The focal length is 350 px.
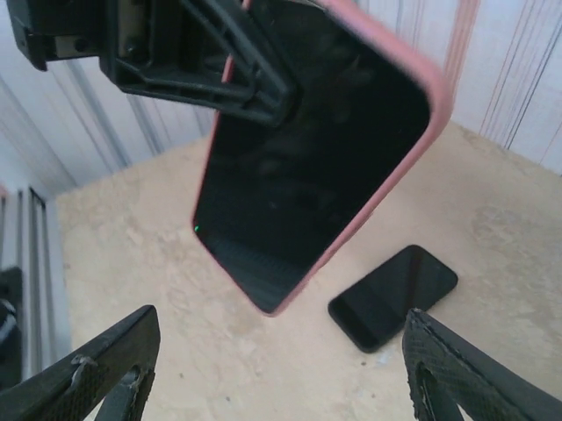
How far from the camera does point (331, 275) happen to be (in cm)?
44.1

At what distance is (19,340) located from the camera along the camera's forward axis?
1.408 ft

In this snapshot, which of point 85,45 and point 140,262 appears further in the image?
point 140,262

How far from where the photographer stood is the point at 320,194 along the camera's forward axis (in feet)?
0.410

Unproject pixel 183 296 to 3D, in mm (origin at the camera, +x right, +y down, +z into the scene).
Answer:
(-123, 115, 446)

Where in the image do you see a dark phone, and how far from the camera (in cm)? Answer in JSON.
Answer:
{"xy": [395, 294], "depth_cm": 40.4}

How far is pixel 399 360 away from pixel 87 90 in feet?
2.150

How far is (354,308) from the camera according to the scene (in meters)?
0.399

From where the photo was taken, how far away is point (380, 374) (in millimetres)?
351

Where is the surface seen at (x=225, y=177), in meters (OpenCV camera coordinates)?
(-0.024, -0.014, 0.157)

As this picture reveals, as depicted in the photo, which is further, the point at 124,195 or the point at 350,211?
the point at 124,195

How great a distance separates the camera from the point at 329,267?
45.0 cm

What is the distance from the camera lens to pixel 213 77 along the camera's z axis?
0.145 meters

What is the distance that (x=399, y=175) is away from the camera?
102 millimetres

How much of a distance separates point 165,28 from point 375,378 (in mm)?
354

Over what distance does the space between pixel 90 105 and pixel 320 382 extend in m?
0.610

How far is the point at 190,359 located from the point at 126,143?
0.493 m

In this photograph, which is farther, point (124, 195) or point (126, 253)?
point (124, 195)
